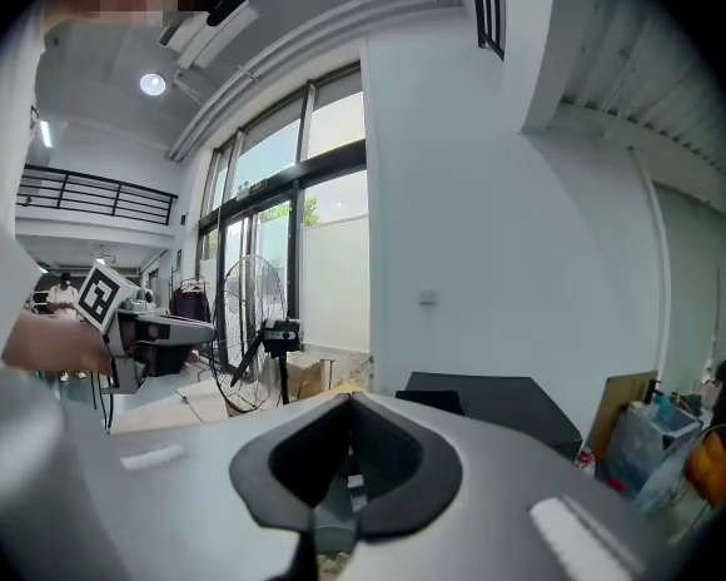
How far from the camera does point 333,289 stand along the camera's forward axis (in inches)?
67.05

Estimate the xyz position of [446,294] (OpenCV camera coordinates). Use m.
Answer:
(0.485, 0.023, 1.062)

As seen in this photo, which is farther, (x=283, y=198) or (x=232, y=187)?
(x=232, y=187)

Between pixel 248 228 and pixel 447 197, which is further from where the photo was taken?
pixel 248 228

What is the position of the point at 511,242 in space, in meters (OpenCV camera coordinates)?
(0.839, -0.278, 0.918)

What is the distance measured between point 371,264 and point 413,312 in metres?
0.411

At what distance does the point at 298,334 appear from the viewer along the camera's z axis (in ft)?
2.673

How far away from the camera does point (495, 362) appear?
3.061ft

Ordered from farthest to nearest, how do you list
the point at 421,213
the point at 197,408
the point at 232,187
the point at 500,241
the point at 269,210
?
the point at 232,187 → the point at 269,210 → the point at 197,408 → the point at 421,213 → the point at 500,241

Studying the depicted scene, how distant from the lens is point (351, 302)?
1626 mm

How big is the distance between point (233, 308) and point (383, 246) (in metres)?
2.297

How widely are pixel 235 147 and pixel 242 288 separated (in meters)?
2.582

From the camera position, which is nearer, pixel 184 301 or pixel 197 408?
pixel 197 408

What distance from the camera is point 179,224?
2.712 m

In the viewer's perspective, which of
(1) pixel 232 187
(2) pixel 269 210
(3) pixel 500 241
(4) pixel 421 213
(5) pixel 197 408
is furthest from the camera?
(1) pixel 232 187

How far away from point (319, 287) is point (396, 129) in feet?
4.811

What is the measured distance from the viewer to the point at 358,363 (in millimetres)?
1527

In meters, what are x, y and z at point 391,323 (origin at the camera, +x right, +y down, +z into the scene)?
(0.180, 0.210, 1.187)

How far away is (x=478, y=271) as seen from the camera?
992mm

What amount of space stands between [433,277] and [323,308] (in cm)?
104.9

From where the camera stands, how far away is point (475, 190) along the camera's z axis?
3.249 feet

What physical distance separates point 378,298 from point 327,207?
1.121 meters

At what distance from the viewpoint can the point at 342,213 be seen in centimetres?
169.5
